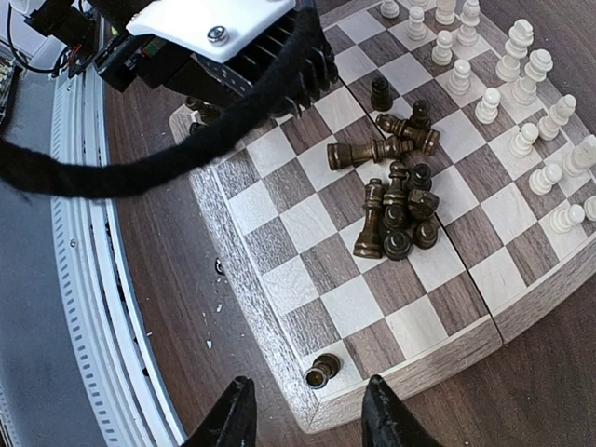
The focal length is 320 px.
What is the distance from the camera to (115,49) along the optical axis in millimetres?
125

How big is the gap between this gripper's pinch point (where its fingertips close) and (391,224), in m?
0.104

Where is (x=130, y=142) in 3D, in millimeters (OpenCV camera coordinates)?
(-192, -87, 310)

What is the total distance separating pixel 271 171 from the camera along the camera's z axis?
22.2 centimetres

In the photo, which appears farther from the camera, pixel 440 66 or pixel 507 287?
pixel 440 66

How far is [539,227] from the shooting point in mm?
161

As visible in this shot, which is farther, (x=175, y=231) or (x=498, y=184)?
(x=175, y=231)

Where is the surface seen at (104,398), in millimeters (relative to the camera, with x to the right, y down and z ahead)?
(-214, 192, 258)

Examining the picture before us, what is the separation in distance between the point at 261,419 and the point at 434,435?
0.132m

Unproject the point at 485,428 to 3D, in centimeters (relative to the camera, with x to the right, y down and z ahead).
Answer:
(13.1, 14.9, 16.6)

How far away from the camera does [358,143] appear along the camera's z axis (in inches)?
8.11

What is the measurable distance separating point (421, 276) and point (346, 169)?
8.4cm

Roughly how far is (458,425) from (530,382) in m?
0.060

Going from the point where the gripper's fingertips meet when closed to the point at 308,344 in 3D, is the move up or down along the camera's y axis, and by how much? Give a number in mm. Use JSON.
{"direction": "down", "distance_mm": 24}

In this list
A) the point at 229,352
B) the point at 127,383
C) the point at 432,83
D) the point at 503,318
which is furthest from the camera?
the point at 127,383

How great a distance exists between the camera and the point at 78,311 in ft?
0.948

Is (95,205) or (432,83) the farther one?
(95,205)

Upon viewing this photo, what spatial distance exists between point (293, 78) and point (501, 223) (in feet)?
0.519

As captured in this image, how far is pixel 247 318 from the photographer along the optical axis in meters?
0.207

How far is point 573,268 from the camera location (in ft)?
0.490

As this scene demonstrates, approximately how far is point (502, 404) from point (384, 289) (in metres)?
0.129

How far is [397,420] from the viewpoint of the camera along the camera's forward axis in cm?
6.4

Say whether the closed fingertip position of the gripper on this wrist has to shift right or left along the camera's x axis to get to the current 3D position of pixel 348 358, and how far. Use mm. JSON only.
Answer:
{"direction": "right", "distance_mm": 27}

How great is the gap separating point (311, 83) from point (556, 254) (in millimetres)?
180

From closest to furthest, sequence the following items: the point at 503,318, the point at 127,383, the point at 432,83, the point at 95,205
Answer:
the point at 503,318
the point at 432,83
the point at 127,383
the point at 95,205

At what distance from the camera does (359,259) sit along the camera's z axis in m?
0.193

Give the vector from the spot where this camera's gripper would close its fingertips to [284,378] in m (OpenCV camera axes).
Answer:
(-0.014, 0.050, 0.099)
